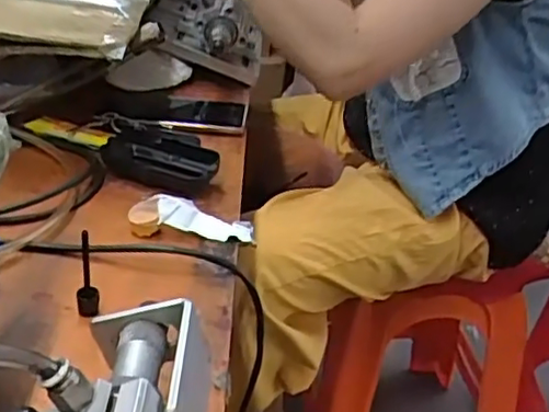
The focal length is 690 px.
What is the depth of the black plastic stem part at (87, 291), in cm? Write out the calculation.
Edge pixels: (87, 230), (86, 317)
Actual span ≈ 5.7 cm
Span in the image = √((87 − 86)² + (317 − 230)²) = 87 px
Depth = focal length × actual span ÷ span in the image = 690 × 5.7 ÷ 87 = 45.2 cm
